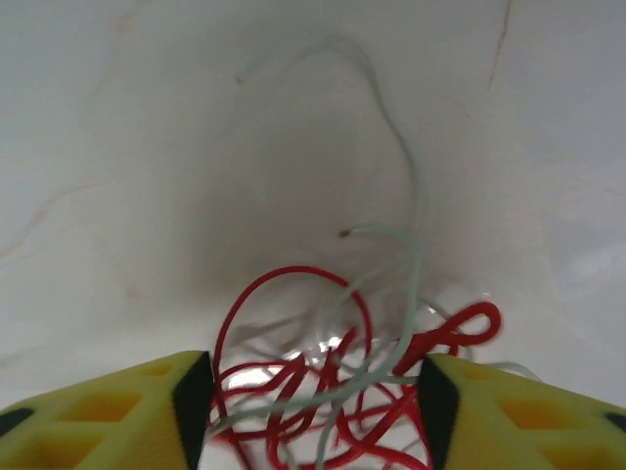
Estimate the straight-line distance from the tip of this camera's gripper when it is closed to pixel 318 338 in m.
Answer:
0.028

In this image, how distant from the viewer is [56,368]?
0.122 meters

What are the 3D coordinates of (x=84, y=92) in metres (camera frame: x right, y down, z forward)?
(-0.063, -0.040, 0.106)

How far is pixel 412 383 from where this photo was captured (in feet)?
0.391

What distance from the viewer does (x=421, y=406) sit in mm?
100

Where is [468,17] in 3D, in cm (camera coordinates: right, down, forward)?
(4.3, -6.0, 10.4)

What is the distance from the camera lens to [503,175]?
113 millimetres

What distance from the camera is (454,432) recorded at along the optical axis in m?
0.077

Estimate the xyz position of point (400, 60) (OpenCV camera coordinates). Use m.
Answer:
(0.025, -0.049, 0.106)

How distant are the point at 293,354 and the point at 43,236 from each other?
0.084 m

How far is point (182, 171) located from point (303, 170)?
0.035 metres

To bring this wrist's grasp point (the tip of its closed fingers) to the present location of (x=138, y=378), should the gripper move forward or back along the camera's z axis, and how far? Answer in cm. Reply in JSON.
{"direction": "back", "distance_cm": 1.8}

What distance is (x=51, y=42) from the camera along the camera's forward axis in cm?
10.4

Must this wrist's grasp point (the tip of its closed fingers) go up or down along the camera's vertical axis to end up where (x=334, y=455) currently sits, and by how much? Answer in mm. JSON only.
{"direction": "down", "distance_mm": 41}

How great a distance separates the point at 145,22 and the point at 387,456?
0.498 ft

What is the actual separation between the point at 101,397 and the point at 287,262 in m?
0.060

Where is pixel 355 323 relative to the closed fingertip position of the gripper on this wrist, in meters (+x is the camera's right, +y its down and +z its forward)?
(0.013, -0.006, 0.027)

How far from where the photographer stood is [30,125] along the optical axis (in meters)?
0.108

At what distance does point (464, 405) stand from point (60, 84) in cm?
12.8

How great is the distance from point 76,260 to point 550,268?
0.145 meters

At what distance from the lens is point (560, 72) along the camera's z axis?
0.353 feet

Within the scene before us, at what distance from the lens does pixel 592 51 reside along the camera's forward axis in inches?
4.20
